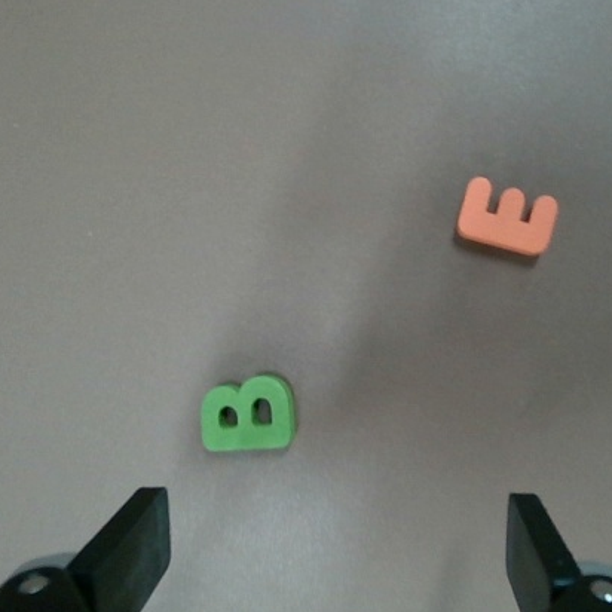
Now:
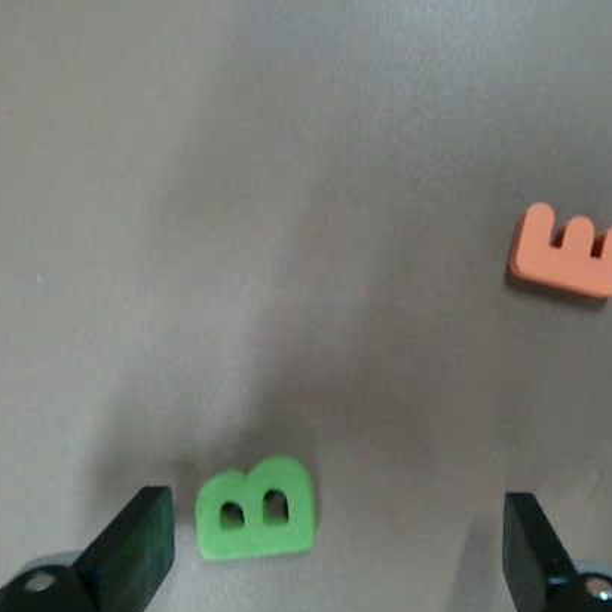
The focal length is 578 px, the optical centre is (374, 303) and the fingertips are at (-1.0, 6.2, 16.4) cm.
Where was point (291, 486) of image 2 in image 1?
[274, 397]
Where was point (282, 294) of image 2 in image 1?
[272, 247]
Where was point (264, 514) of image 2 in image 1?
[252, 417]
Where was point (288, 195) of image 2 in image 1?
[279, 169]
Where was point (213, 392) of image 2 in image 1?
[216, 324]
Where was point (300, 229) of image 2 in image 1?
[287, 197]
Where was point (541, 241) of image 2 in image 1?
[480, 208]
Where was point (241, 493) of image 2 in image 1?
[235, 401]
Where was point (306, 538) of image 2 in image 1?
[286, 437]
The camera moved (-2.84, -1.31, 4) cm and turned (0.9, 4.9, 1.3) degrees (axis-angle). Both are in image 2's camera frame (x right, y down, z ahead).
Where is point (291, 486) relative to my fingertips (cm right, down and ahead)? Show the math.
In image 1: (274, 397)
Lens distortion: small
With the camera's turn undone = (274, 397) rotated by (-0.9, -4.9, -1.3) degrees = (224, 411)
Disparity in y = 411 - 486 = -75 px
Pixels from centre = 411 - 303 = 108 px
Depth = (focal length * move down - pixels from centre * move ahead) / disparity = (578 * (-1.31) - 108 * 4) / (-75) = (-757.18 - 432) / (-75) = -1189.18 / (-75) = 15.9 cm
Right of the camera = (x - centre x) * depth / focal length = (291 - 374) * 15.9 / 578 = -2.3 cm
Down from the camera = (y - centre y) * depth / focal length = (486 - 303) * 15.9 / 578 = 5.0 cm
From the fingertips = (right, down, depth) - fingertips = (-2.3, 5.0, 15.9) - (-1.0, 6.2, 16.4) = (-1.3, -1.2, -0.5) cm
Between the fingers? maybe
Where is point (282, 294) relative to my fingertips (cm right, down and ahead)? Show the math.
In image 1: (272, 247)
Lens distortion: small
With the camera's turn undone = (272, 247) rotated by (-0.9, -4.9, -1.3) degrees = (219, 258)
Disparity in x = 219 - 282 = -63 px
Pixels from centre = 219 - 374 = -155 px
Depth = (focal length * move right - pixels from centre * move ahead) / disparity = (578 * (-2.84) - (-155) * 4) / (-63) = (-1641.52 - (-620)) / (-63) = -1021.52 / (-63) = 16.2 cm
Right of the camera = (x - centre x) * depth / focal length = (282 - 374) * 16.2 / 578 = -2.6 cm
Down from the camera = (y - centre y) * depth / focal length = (294 - 303) * 16.2 / 578 = -0.3 cm
From the fingertips = (right, down, depth) - fingertips = (-2.6, -0.3, 16.2) - (-1.0, 6.2, 16.4) = (-1.6, -6.5, -0.2) cm
Between the fingers? no
